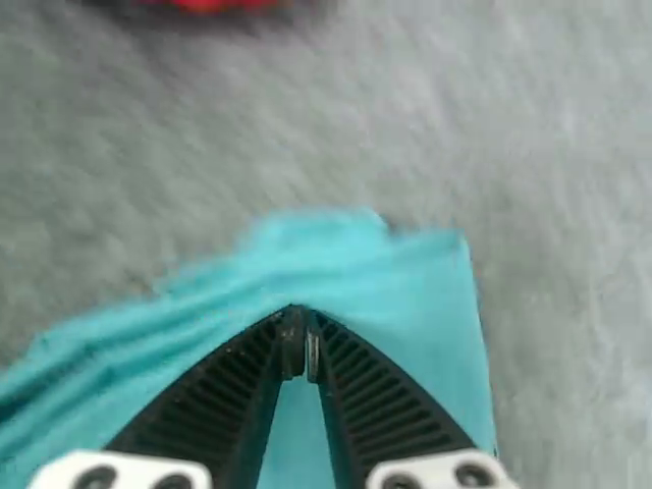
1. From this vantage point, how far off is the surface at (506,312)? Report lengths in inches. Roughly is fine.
6 in
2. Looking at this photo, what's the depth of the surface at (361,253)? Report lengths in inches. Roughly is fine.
5 in
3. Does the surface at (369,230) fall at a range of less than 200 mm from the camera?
yes
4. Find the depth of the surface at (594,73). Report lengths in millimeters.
160 mm
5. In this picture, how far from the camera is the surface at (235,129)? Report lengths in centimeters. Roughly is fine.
14 cm
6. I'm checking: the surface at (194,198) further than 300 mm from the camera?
no
